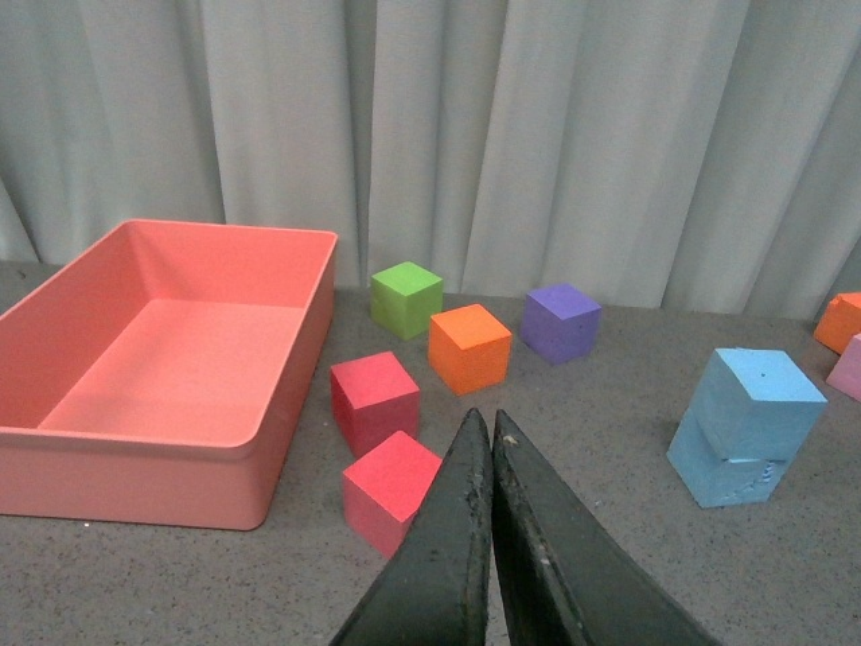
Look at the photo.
Sweeping a sheet leftward across the whole view, which ends up covered first: the purple cube at [560, 316] or the resting block at [386, 483]?
Answer:
the purple cube
Is the list [the purple cube at [560, 316], the resting block at [386, 483]] already sorted by image x from smallest to largest, with x growing rightward?
Answer:
no
Under the rule 'ignore the resting block at [386, 483] unless it is the nearer of it and the purple cube at [560, 316] to the lens', is the resting block at [386, 483] ignored?
Answer:
no
Scanning the photo from top to bottom, do you reach the purple cube at [560, 316] before the resting block at [386, 483]?
Answer:
yes
